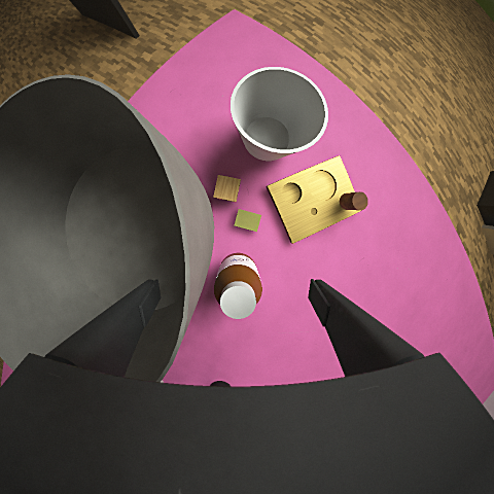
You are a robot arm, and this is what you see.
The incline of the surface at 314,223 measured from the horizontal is 0°.
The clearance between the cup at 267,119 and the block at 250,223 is 6 centimeters.
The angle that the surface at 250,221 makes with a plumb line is 90°.
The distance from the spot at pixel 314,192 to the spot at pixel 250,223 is 9 centimeters.
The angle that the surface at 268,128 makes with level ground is 0°.
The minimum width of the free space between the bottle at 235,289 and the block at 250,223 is 3 centimeters.
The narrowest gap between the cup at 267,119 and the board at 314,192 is 2 centimeters.
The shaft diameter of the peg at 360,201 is 2 centimeters.
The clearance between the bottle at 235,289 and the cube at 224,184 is 6 centimeters.
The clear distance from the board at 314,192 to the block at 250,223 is 2 centimeters.
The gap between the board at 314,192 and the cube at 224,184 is 3 centimeters.
